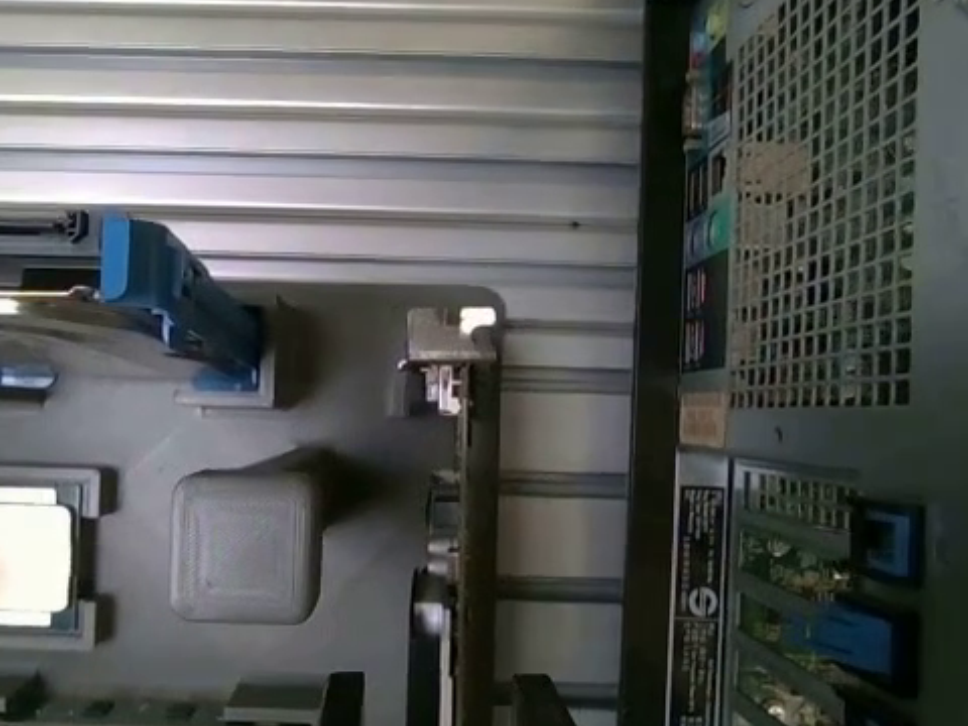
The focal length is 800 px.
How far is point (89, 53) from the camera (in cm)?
30.9
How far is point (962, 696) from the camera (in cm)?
13.7
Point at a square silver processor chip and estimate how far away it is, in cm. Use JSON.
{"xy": [13, 549], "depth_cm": 27.9}
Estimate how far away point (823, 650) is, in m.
0.17
